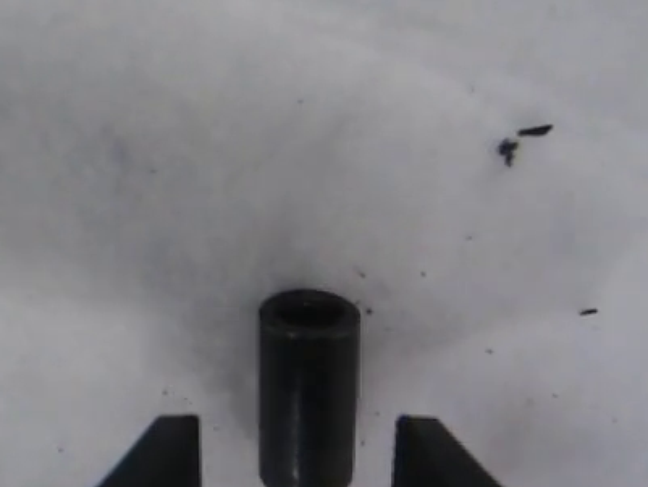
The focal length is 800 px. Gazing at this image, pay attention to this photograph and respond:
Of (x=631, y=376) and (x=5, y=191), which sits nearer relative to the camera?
(x=5, y=191)

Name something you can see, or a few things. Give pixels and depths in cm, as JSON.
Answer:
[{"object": "white cloth", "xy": [18, 148], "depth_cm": 12.1}, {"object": "black sleeve", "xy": [311, 395], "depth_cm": 13.2}]

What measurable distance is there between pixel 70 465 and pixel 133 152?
58mm

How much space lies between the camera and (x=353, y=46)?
130mm

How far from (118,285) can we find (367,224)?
0.044 metres

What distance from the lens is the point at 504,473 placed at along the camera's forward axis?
0.170 m

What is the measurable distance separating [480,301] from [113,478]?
0.083 m

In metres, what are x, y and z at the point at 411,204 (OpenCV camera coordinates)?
(0.015, -0.007, 0.142)

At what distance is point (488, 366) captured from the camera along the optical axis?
0.159 m

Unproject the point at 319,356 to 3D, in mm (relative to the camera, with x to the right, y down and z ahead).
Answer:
(-1, 19, 130)

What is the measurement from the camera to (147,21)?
4.72 inches

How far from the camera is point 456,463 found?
100 mm

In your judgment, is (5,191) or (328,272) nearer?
(5,191)

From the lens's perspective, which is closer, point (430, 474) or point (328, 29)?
point (430, 474)

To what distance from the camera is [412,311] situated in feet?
0.492

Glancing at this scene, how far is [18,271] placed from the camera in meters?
0.127

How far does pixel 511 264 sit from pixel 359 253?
0.031 m

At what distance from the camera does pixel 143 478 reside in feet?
0.307
